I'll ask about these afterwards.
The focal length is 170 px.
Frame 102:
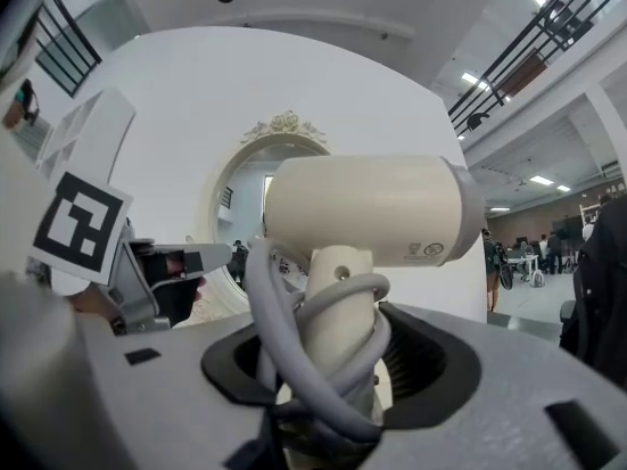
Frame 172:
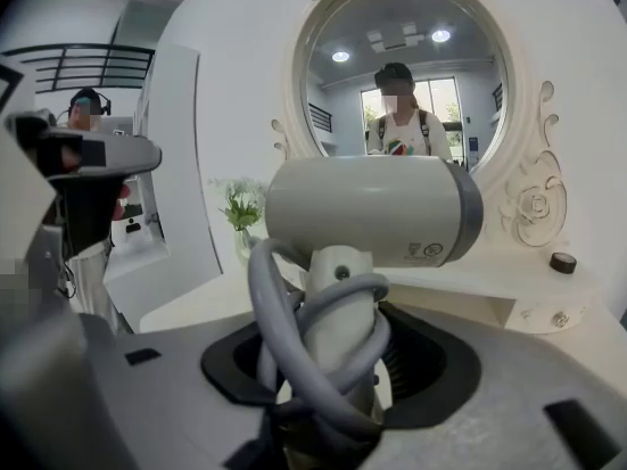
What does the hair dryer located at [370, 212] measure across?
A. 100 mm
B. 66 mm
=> B. 66 mm
